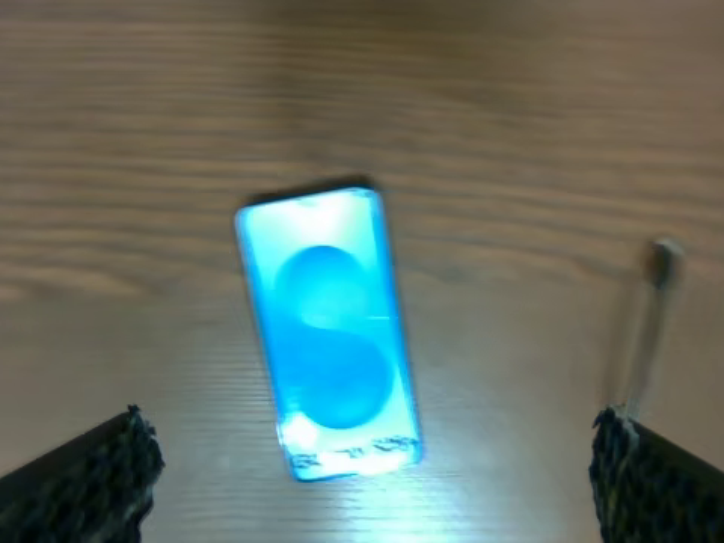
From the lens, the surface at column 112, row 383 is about 10.7 inches away.
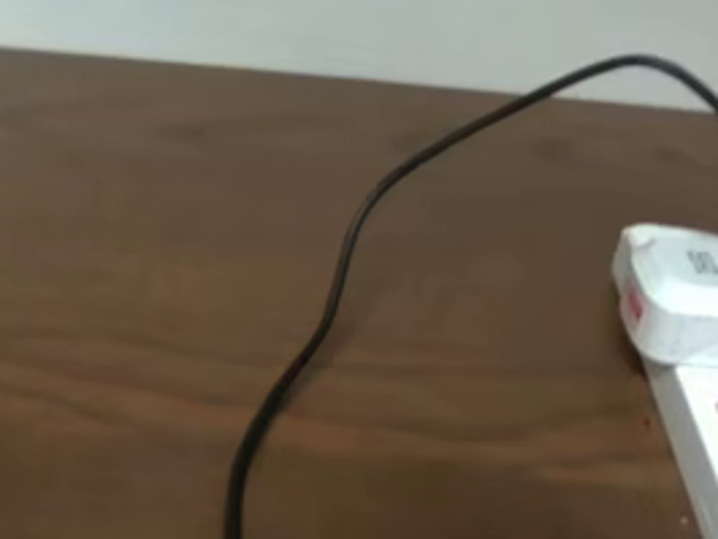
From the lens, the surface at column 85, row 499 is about 11.9 inches away.
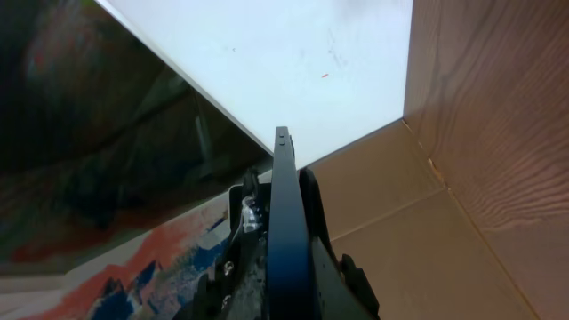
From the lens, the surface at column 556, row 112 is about 11.3 inches away.
